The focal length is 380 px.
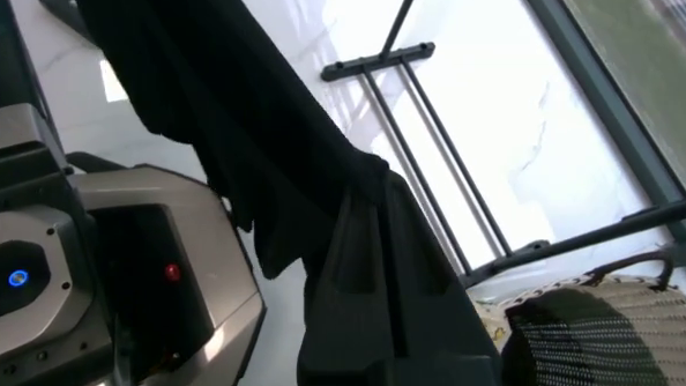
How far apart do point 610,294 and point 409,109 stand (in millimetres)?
720

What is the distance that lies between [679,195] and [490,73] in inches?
28.61

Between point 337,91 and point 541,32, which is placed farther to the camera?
point 541,32

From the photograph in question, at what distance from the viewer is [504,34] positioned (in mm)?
1363

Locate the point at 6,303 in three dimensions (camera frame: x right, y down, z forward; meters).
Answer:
(-0.332, 0.109, 0.364)

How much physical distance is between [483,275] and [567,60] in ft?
3.010

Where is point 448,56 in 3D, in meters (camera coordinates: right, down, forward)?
(0.363, -0.471, 1.276)

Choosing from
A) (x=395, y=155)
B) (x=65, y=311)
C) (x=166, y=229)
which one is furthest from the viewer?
(x=395, y=155)

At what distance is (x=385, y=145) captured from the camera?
43.76 inches

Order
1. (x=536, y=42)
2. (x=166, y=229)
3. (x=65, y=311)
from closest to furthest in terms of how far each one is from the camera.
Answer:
(x=65, y=311)
(x=166, y=229)
(x=536, y=42)

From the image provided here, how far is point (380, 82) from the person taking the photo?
1.187m

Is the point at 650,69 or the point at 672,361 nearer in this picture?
the point at 672,361

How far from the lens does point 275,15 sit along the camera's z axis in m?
1.191

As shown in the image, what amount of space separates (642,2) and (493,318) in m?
1.270

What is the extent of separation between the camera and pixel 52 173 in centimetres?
40.8

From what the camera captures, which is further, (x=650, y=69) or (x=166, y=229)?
(x=650, y=69)

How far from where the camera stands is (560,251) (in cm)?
78.2

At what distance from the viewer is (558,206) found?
3.796 feet

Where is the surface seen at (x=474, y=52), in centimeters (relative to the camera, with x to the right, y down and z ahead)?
(46.1, -49.4, 130.4)

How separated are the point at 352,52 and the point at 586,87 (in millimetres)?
854

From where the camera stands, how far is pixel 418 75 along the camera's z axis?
4.013 ft

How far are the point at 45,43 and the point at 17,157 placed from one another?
784 mm

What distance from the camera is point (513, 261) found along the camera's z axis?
927 millimetres
